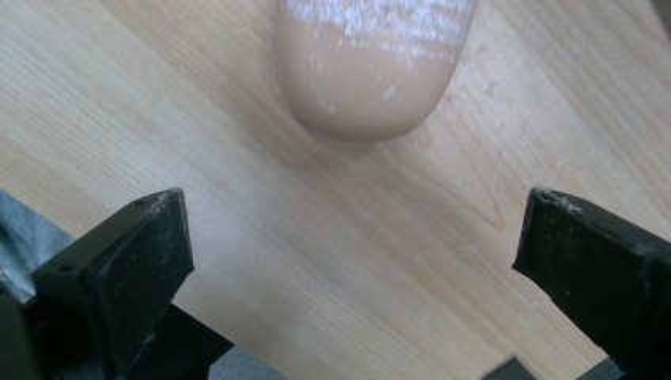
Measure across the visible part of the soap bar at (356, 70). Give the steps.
Real size ≈ 5.2 cm
Opposite edges: (279, 70), (453, 70)
Size in the image = 453 − 279 = 174 px
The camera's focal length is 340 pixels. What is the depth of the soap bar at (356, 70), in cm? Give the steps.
Distance from the camera = focal length × real size ÷ size in the image = 340 × 5.2 ÷ 174 = 10.2 cm
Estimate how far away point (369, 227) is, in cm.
14.2
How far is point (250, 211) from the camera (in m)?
0.14
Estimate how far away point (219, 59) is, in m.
0.12
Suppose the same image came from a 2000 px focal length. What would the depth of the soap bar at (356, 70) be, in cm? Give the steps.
Distance from the camera = focal length × real size ÷ size in the image = 2000 × 5.2 ÷ 174 = 59.8 cm
